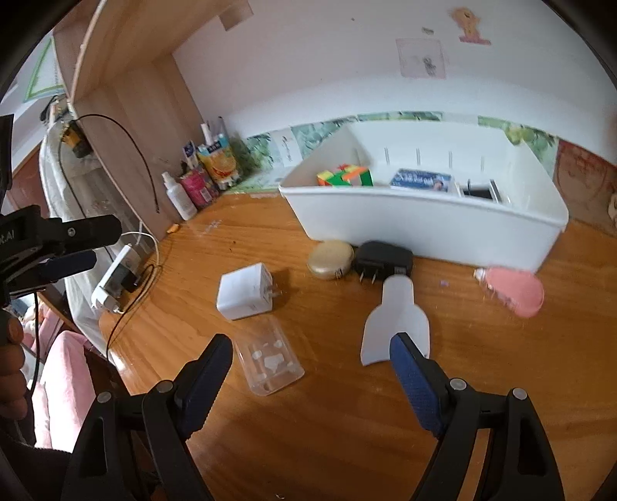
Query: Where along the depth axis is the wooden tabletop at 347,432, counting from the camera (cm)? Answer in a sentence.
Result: Looking through the camera, the wooden tabletop at 347,432 is about 15.5 cm away.
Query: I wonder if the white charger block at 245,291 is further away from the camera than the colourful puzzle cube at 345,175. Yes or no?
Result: no
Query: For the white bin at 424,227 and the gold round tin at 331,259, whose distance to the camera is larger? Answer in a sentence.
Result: Ranking the white bin at 424,227 and the gold round tin at 331,259 by depth, the farther comes out as the gold round tin.
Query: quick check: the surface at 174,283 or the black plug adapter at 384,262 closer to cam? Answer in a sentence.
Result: Of the surface at 174,283 and the black plug adapter at 384,262, the one in front from the camera's view is the black plug adapter at 384,262.
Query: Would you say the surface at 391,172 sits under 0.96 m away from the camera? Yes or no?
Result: yes
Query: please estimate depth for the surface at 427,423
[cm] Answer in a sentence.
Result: The estimated depth of the surface at 427,423 from the camera is 6.5 cm.
